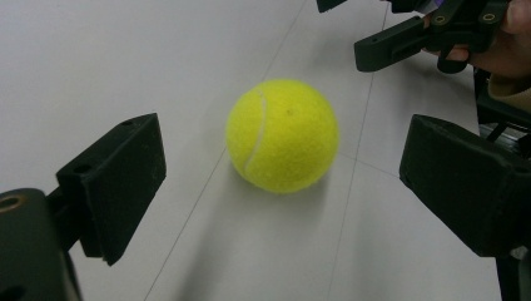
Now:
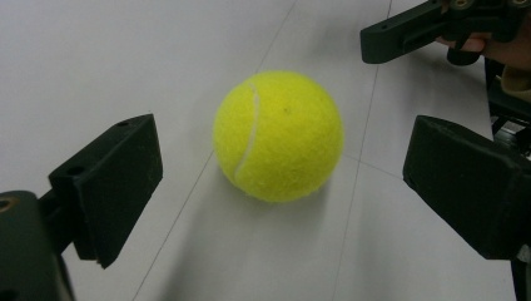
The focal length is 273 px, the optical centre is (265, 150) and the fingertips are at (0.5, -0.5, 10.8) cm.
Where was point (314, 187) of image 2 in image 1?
[314, 178]
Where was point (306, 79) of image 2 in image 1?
[306, 86]
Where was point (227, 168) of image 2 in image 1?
[238, 162]
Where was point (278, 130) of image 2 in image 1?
[282, 128]
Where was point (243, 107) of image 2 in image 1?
[252, 109]
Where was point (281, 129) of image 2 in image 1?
[284, 128]
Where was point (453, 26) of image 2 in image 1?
[435, 39]
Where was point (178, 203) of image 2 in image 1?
[194, 195]
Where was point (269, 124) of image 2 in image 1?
[275, 124]
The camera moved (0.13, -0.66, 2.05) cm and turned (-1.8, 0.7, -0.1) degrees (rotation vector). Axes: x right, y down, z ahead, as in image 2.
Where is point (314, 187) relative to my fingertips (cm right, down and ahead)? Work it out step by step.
In image 1: (314, 178)
Lens distortion: small
With the camera's turn undone = (314, 178) rotated by (1.8, -0.7, 0.1) degrees = (310, 169)
Disparity in y = 169 - 187 = -18 px
Pixels from centre = 169 - 150 = 19 px
Depth = (focal length * move down - pixels from centre * move ahead) / disparity = (273 * (-0.66) - 19 * 2.05) / (-18) = (-180.18 - 38.95) / (-18) = -219.13 / (-18) = 12.2 cm
Right of the camera = (x - centre x) * depth / focal length = (314 - 265) * 12.2 / 273 = 2.2 cm
Down from the camera = (y - centre y) * depth / focal length = (187 - 150) * 12.2 / 273 = 1.7 cm
From the fingertips = (right, down, depth) - fingertips = (2.2, 1.7, 12.2) - (0.5, -0.5, 10.8) = (1.7, 2.2, 1.4) cm
Is that point where the fingertips would close? no
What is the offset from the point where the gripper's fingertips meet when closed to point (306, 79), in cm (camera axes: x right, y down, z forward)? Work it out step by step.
In image 1: (306, 86)
Lens distortion: small
With the camera's turn undone = (306, 86) rotated by (1.8, -0.7, 0.1) degrees = (303, 77)
Disparity in x = 303 - 306 = -3 px, too small to triangulate
Depth by eye: about 12.6 cm
Right of the camera = (x - centre x) * depth / focal length = (306 - 265) * 12.6 / 273 = 1.9 cm
Down from the camera = (y - centre y) * depth / focal length = (79 - 150) * 12.6 / 273 = -3.3 cm
From the fingertips = (right, down, depth) - fingertips = (1.9, -3.3, 12.6) - (0.5, -0.5, 10.8) = (1.4, -2.8, 1.8) cm
Is that point where the fingertips would close? no
